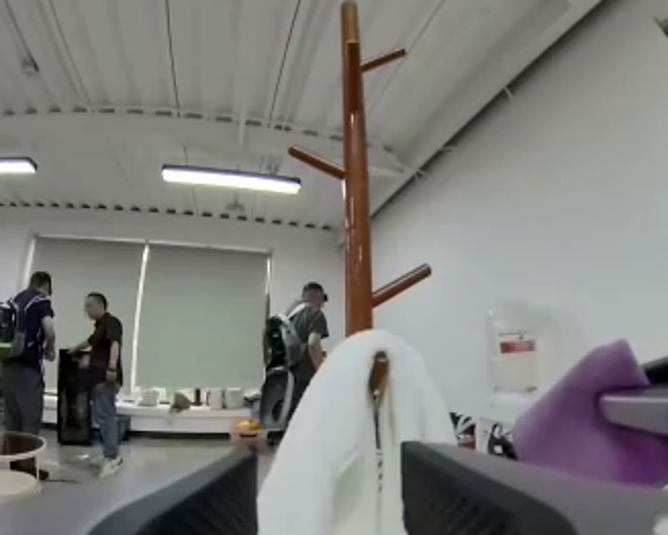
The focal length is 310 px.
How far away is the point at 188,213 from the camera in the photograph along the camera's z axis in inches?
148.93

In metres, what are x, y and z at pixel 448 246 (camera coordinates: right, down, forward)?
(0.884, -0.175, 2.312)

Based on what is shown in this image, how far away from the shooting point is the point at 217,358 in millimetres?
3614

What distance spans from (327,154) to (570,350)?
7.198 ft

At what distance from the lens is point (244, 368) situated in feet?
12.113

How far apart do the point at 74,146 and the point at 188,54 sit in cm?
159.6

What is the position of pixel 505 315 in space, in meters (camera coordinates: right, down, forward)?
(0.891, 0.237, 1.464)

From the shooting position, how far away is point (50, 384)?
283.5cm

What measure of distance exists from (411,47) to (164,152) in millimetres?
2219

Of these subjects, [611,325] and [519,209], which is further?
[519,209]

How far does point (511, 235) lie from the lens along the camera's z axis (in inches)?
68.72

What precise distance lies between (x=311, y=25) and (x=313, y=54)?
0.203m

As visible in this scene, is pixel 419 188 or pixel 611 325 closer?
pixel 611 325

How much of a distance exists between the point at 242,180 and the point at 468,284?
1898 mm

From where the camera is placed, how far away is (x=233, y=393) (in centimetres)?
345.7

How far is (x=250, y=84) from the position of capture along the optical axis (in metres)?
1.957

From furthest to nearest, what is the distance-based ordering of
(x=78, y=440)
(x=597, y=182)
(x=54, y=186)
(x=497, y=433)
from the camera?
1. (x=54, y=186)
2. (x=78, y=440)
3. (x=597, y=182)
4. (x=497, y=433)

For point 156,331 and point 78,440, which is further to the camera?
point 156,331

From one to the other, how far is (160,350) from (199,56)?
318.6 centimetres

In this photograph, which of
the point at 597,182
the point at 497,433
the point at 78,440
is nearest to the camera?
the point at 497,433

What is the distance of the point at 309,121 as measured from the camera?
234.5 cm

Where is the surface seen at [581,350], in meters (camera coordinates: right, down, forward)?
(1.209, 0.379, 1.231)

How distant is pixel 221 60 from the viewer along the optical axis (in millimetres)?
1745
